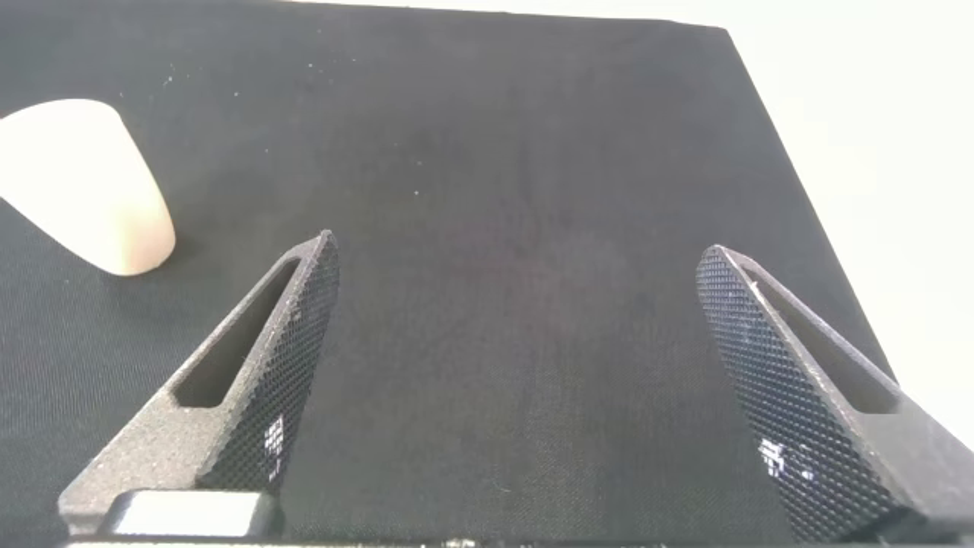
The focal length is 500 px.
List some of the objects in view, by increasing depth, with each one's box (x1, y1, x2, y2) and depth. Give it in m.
1. white plastic cup: [0, 99, 175, 276], 0.289 m
2. black mat: [0, 2, 883, 545], 0.408 m

